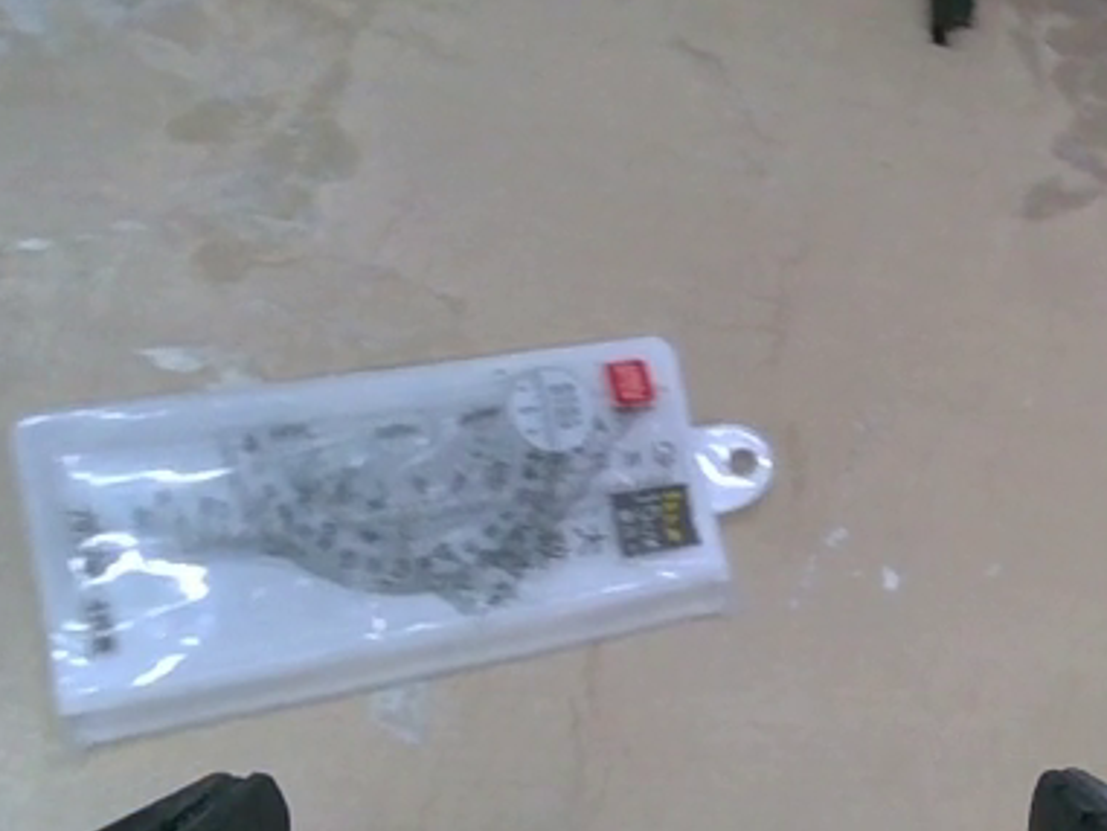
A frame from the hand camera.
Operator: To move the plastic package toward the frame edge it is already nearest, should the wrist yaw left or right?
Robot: Right.
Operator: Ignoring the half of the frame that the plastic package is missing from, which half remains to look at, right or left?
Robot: Left.
